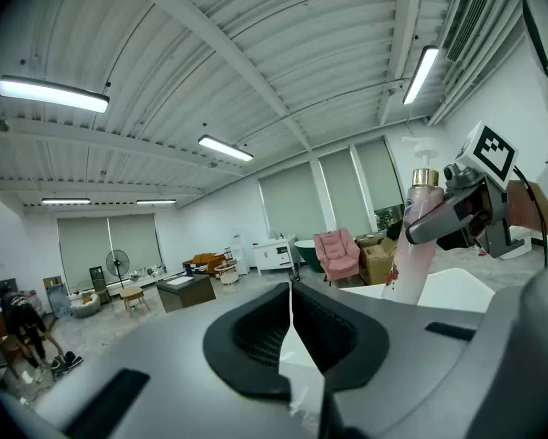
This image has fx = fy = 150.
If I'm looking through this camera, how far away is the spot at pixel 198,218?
It's 519.3 centimeters away.
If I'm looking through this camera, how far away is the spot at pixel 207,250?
It's 509.9 centimeters away.
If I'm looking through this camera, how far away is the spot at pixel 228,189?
It's 456.3 centimeters away.
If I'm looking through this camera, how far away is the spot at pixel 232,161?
It's 340.8 centimeters away.
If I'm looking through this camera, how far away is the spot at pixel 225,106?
It's 166.9 centimeters away.
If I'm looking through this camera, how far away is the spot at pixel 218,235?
It's 483.0 centimeters away.
